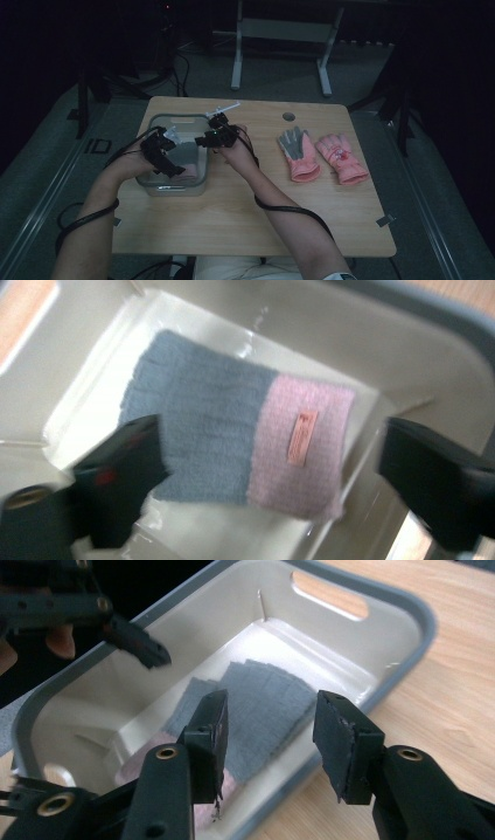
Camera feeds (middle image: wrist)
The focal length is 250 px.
- At what distance from the camera does the grey-and-pink knit glove at pixel (233, 425) appear?
(1) 13.8 inches
(2) 6.3 inches
- 2
- depth of point (411, 432)
(1) 3.2 inches
(2) 10.8 inches
(3) 5.9 inches
- 1
- Do you think point (256, 538) or point (91, 446) is closer to the camera?
(1) point (91, 446)
(2) point (256, 538)
- 2
- Tell me the distance from the camera to point (266, 452).
(1) 1.9 inches
(2) 5.9 inches
(3) 3.3 inches
- 2
- Work out how far point (384, 346) is from the camera's viewpoint.
(1) 3.4 inches
(2) 8.9 inches
(3) 5.5 inches
- 3
